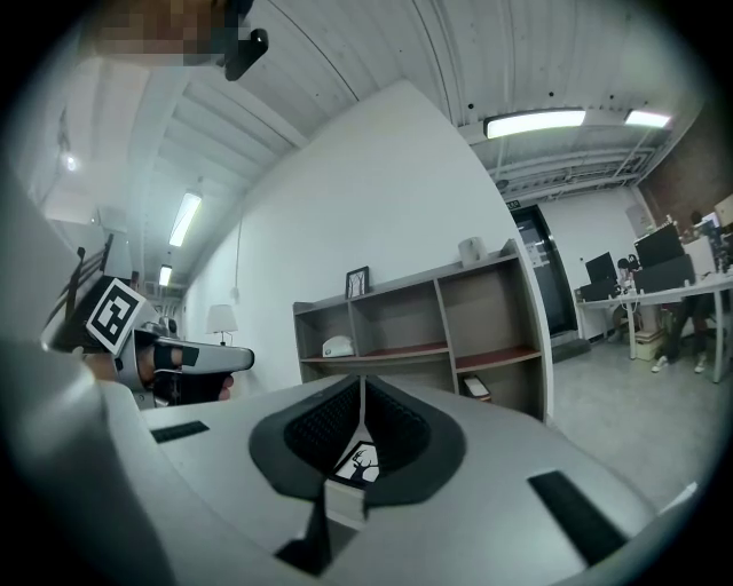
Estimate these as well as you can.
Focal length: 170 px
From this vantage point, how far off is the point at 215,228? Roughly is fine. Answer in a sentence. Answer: From the viewpoint of this photo, the point at 215,228 is 216cm away.
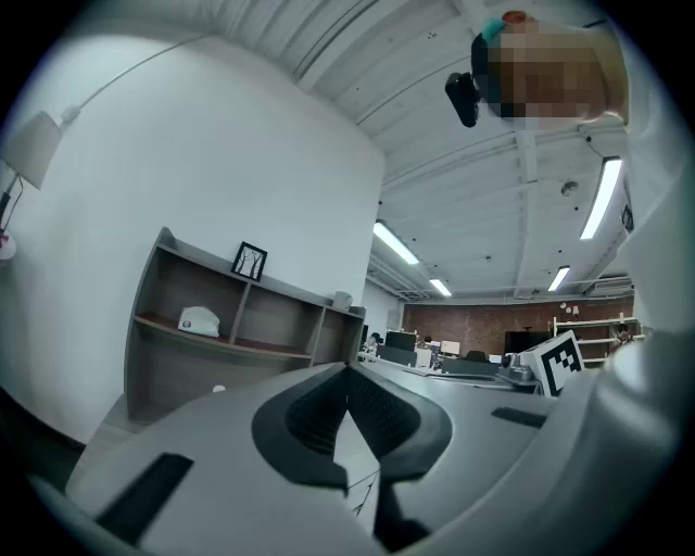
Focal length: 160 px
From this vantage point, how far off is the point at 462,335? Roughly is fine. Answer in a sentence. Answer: From the viewpoint of this photo, the point at 462,335 is 386cm away.
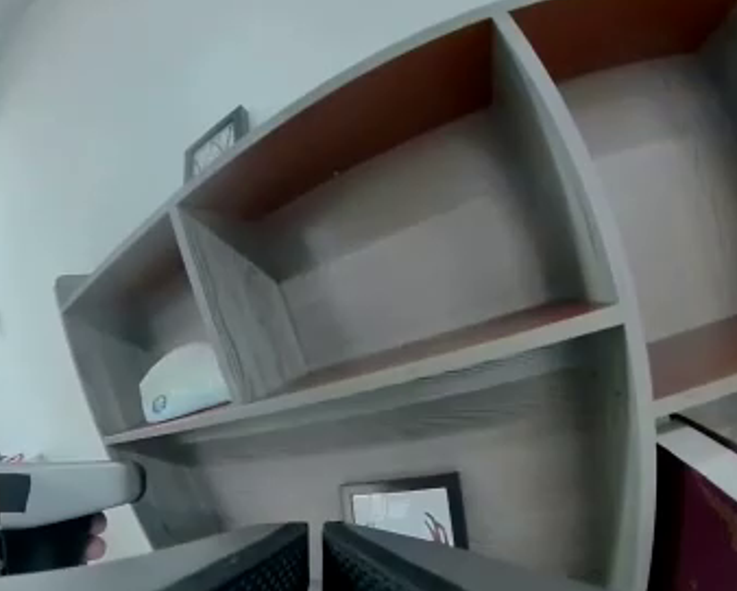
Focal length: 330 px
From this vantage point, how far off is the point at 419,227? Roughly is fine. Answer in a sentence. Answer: From the viewpoint of this photo, the point at 419,227 is 35cm away.
